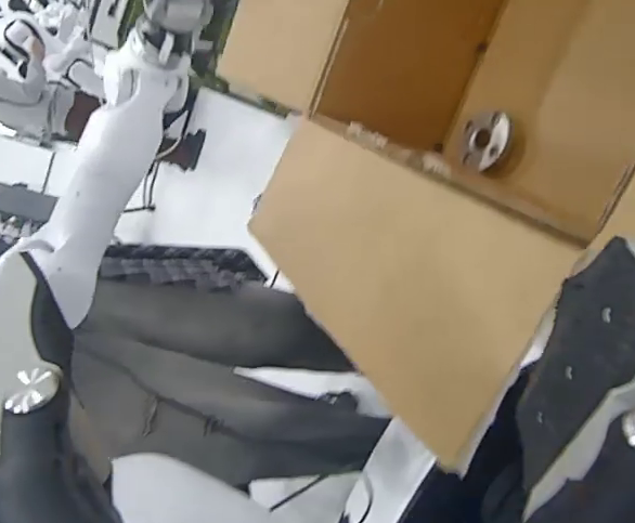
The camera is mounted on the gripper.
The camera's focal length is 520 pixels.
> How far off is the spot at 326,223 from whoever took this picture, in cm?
The image puts the spot at 326,223 at a depth of 38.7 cm.
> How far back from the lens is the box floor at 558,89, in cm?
The z-distance from the camera to the box floor at 558,89 is 42.4 cm.
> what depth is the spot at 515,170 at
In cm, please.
From where the picture was taken, the spot at 515,170 is about 44.9 cm away.
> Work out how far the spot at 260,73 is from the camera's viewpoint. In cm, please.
Looking through the camera, the spot at 260,73 is about 48.5 cm away.
